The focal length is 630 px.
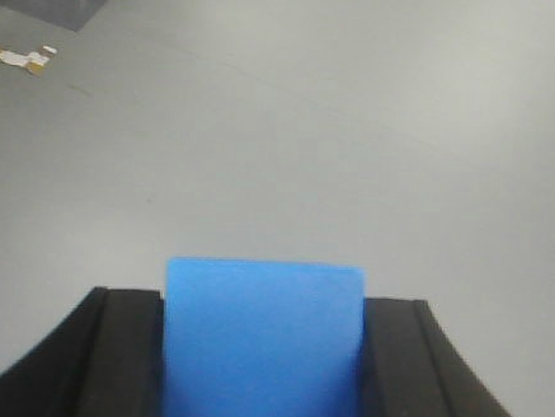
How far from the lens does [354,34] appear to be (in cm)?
157.7

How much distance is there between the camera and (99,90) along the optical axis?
1.194m

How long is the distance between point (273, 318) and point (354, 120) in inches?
50.62

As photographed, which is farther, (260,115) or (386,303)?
(260,115)

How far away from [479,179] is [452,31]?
0.564 m

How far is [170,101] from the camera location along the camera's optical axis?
1.480 metres

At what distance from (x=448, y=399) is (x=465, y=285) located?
1341 mm

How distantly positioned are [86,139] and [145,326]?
4.207ft

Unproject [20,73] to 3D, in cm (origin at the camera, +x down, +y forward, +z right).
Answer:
(-32.7, 149.7, -62.0)

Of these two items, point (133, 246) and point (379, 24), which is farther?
point (379, 24)

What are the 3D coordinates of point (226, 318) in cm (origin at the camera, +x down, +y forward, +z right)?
(2.0, 11.5, -0.9)

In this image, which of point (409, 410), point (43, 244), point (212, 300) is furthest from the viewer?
point (43, 244)

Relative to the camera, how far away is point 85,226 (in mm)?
1245

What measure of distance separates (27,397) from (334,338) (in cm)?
5.5

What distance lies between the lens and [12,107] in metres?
1.406

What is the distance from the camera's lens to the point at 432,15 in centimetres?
176.2

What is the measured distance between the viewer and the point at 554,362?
1333 millimetres

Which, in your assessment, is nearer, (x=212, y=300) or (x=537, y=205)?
(x=212, y=300)

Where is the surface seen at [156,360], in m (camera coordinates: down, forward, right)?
(0.025, 0.104, -0.020)

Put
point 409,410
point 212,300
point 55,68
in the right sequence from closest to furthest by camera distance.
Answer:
point 409,410
point 212,300
point 55,68

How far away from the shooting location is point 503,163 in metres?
1.351

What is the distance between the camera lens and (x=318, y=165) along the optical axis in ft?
4.915
